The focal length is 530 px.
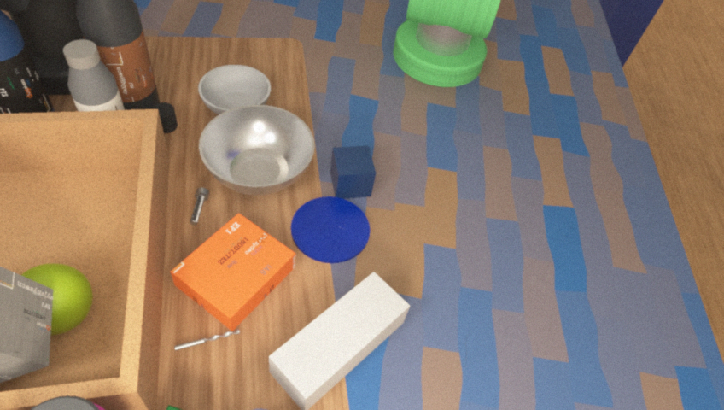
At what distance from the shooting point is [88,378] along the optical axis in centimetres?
45.5

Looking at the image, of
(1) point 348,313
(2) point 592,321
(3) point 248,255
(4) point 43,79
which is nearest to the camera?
(1) point 348,313

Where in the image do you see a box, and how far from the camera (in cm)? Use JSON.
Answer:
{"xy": [234, 271], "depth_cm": 50.6}

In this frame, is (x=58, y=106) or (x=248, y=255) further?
(x=58, y=106)

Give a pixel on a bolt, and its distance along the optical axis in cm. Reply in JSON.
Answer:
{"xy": [201, 199], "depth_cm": 57.5}

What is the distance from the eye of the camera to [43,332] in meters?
0.404

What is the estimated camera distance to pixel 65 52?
513mm

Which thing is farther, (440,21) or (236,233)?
(440,21)

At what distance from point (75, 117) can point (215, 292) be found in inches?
9.29

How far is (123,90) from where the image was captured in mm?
597

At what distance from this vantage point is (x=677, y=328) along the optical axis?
56.0 cm

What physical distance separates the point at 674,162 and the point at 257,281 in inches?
83.15

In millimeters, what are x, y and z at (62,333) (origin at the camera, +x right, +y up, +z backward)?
(-268, -115, -476)

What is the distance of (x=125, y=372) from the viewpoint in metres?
0.392

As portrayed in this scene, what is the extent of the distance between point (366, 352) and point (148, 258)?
0.211 m

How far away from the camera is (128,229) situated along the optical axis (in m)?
0.550

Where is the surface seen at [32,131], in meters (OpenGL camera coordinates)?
(-0.336, 0.074, -0.540)

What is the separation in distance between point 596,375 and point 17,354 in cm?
49.5

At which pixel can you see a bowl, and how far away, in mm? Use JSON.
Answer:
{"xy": [256, 149], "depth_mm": 637}

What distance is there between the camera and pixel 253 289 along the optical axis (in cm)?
49.7

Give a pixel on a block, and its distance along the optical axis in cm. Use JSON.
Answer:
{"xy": [352, 172], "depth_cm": 58.4}
